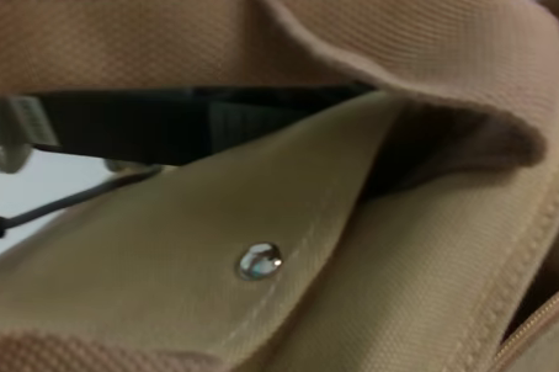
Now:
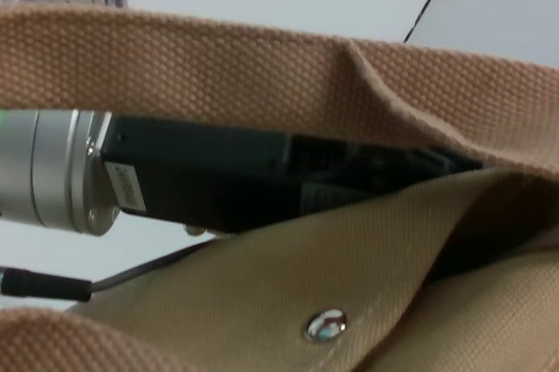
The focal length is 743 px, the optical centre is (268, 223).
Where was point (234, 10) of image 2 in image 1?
out of view
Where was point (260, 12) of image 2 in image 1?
out of view
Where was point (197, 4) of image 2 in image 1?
out of view
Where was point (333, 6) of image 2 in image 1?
out of view
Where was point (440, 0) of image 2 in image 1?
out of view
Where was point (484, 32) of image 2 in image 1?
out of view
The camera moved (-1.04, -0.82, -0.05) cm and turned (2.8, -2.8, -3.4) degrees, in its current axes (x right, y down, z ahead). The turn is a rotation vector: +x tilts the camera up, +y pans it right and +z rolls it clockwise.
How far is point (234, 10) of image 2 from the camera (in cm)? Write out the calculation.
Same point in image 1: out of view, so can't triangulate
Depth: about 67.7 cm
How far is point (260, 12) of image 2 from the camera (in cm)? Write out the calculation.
Same point in image 1: out of view, so can't triangulate
Depth: about 68.9 cm
